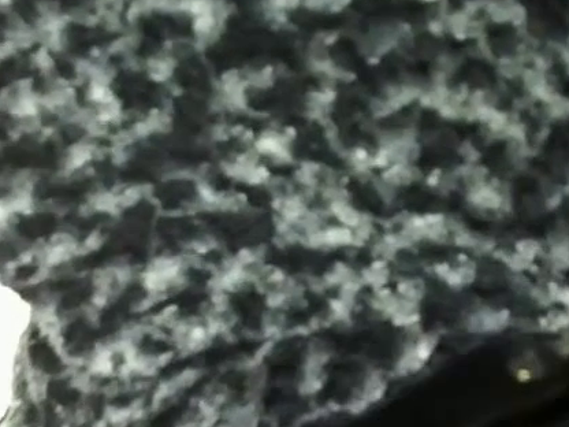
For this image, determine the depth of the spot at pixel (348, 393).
Maybe 174mm.
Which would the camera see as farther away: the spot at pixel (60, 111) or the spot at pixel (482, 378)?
My answer is the spot at pixel (60, 111).
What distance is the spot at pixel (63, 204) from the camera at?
It's about 179mm away.
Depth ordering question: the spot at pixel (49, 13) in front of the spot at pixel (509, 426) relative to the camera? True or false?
false
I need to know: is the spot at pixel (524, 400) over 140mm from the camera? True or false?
false
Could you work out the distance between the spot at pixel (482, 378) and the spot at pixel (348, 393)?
Roughly 60mm.
